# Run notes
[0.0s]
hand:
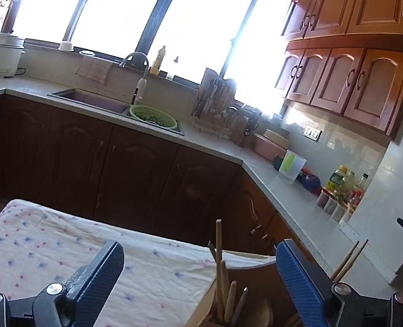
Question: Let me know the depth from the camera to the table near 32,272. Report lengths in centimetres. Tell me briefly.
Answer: Estimated at 26.0 centimetres.

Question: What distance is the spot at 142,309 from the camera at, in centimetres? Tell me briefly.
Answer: Estimated at 29.9 centimetres.

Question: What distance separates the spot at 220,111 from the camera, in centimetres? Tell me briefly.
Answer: Somewhere near 152.9 centimetres.

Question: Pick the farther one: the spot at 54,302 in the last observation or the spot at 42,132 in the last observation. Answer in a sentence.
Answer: The spot at 42,132 in the last observation is further away.

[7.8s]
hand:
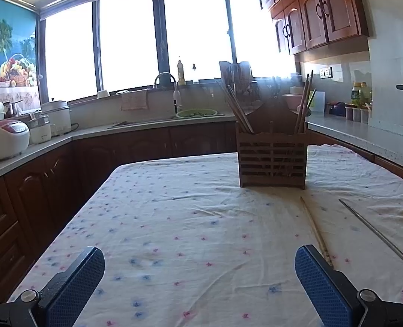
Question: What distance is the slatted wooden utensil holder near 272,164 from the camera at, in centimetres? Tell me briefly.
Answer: 46.1 centimetres from the camera.

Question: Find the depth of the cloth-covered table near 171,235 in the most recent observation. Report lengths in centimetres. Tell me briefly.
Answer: Estimated at 33.1 centimetres.

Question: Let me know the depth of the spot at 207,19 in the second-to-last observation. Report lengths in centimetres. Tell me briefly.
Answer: Depth: 164.0 centimetres.

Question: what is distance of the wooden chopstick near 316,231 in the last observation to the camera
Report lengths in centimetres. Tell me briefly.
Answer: Looks like 30.0 centimetres.

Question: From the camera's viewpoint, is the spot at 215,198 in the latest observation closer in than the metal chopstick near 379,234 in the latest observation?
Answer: no

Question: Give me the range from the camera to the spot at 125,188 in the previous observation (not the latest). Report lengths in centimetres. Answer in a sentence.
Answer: It's about 123.8 centimetres away.

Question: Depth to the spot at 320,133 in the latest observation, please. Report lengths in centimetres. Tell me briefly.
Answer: Depth: 93.6 centimetres.

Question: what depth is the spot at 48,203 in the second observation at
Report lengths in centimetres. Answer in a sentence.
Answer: That's 110.7 centimetres.

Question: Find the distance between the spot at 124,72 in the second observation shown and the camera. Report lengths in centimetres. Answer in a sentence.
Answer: I'd say 206.6 centimetres.

